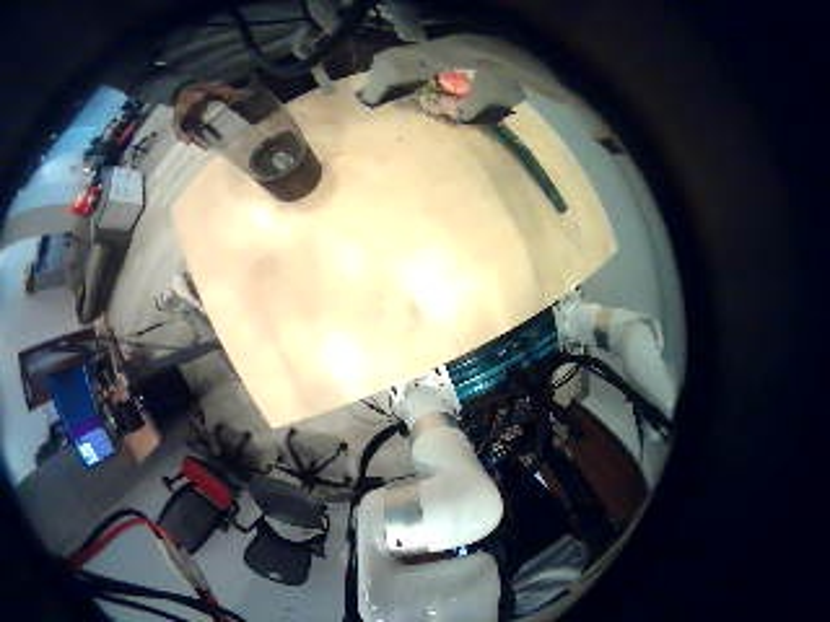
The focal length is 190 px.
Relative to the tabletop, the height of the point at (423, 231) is 0.000 meters.
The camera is 0.367 meters above the tabletop.
